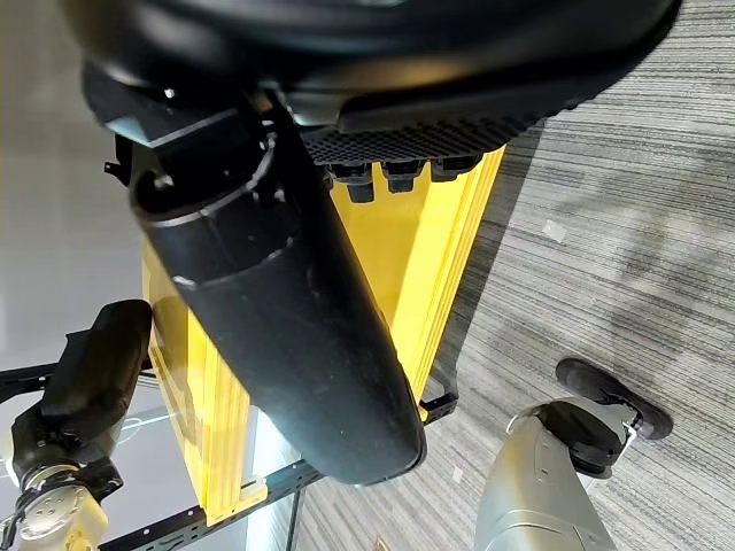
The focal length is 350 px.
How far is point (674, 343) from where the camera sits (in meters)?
0.539

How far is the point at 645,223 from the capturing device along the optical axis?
55.2 cm

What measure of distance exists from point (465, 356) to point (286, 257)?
815 mm

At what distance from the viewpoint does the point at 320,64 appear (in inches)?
1.87

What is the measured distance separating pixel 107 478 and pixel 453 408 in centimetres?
69.6

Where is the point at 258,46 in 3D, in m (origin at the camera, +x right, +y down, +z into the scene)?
(-0.014, -0.031, 0.045)

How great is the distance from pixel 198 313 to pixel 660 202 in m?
0.694

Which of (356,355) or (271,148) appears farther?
(356,355)

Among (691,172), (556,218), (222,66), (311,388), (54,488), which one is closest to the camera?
(222,66)

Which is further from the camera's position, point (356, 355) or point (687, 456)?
point (687, 456)

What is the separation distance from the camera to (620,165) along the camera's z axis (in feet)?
1.868

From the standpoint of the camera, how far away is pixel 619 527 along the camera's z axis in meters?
0.615

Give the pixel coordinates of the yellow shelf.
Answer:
(431, 258)

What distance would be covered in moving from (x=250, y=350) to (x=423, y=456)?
62mm

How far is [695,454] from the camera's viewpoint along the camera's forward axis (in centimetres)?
52.9

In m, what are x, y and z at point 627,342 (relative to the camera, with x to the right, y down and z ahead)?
(0.444, 0.097, 0.584)

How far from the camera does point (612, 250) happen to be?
1.931ft

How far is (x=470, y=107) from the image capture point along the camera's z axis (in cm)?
5.6
